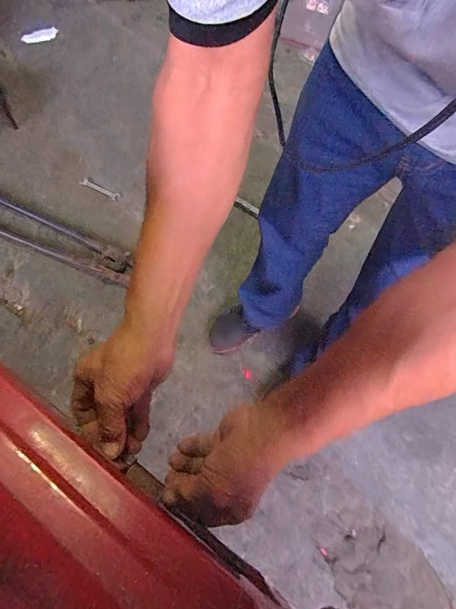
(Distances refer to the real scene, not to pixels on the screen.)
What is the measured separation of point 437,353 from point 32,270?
1.130 m

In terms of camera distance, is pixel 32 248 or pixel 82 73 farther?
pixel 82 73

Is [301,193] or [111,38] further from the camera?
[111,38]

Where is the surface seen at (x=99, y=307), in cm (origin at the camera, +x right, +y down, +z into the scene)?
(-38.1, 0.6, 106.3)

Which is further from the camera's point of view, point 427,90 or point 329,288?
point 329,288

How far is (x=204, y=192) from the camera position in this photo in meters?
0.293

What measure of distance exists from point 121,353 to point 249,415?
122 millimetres

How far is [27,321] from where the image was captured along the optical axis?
102.3cm

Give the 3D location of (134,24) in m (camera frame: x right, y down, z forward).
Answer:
(-0.404, -1.213, 1.475)

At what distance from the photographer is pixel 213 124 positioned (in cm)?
28.3

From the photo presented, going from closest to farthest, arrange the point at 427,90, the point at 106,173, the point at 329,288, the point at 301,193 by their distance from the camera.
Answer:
1. the point at 427,90
2. the point at 301,193
3. the point at 329,288
4. the point at 106,173

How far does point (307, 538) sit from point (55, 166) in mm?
1363

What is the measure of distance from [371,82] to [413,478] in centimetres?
86.4

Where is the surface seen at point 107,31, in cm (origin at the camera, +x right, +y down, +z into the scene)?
(-53.0, -119.5, 149.1)

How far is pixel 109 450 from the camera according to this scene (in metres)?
0.330

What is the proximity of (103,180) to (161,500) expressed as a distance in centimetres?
117.5

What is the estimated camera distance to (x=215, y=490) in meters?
0.306

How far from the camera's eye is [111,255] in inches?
44.57

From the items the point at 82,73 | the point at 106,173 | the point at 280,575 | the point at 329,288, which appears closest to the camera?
the point at 280,575

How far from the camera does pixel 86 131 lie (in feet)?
4.427

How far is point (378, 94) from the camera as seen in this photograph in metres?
0.404

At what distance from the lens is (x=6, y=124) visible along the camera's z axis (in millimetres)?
1376
